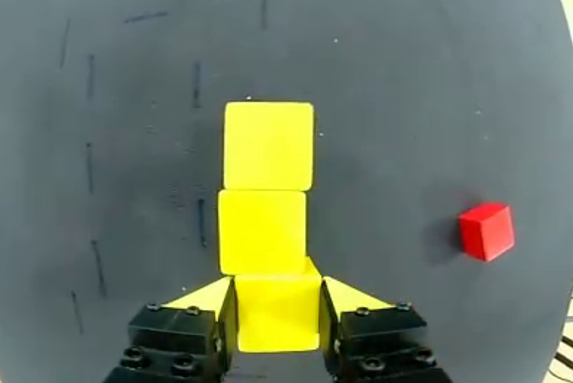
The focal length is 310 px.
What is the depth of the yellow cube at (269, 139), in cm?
10.6
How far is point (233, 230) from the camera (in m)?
0.104
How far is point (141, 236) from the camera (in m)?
0.191
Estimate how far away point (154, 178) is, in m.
0.191
